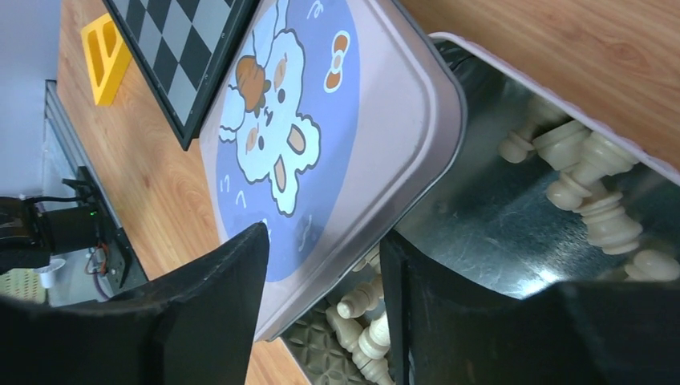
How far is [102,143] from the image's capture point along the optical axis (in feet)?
1.58

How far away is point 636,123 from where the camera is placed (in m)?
0.12

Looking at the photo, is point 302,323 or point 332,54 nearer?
point 332,54

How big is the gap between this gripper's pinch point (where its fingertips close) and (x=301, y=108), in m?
0.06

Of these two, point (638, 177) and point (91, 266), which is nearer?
point (638, 177)

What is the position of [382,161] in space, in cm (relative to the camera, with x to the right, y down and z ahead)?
(1.5, -1.0, 11.4)

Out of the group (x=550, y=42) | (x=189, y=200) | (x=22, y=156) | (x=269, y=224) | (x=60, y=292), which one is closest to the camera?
(x=550, y=42)

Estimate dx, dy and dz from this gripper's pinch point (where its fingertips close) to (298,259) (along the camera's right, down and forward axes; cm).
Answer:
(-1.1, 1.3, 0.5)

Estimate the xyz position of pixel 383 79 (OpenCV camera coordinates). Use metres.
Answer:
(0.016, -0.038, 0.116)

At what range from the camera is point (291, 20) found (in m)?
0.19

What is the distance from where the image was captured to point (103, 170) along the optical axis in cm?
48.9

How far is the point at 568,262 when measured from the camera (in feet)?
0.46

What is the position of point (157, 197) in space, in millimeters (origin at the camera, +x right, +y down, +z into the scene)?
(-202, 8, 386)

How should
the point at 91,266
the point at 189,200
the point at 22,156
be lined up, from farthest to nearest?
the point at 22,156 → the point at 91,266 → the point at 189,200

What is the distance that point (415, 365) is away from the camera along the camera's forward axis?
8.3 cm

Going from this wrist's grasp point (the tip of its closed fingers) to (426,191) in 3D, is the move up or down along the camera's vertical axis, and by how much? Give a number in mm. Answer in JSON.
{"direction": "up", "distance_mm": 18}

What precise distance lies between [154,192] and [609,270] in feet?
1.34

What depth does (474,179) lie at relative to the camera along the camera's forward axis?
15.9 centimetres

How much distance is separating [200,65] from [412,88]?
8.20 inches

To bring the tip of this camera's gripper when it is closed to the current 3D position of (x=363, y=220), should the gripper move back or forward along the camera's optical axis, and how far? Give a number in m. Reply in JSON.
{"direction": "back", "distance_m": 0.029}

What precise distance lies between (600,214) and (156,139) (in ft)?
1.26

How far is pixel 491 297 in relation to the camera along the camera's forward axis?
0.234ft

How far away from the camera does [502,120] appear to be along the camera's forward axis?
14.7cm

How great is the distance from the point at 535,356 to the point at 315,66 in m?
0.15

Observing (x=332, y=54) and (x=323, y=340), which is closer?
(x=332, y=54)

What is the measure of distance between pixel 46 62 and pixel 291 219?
26.90 inches
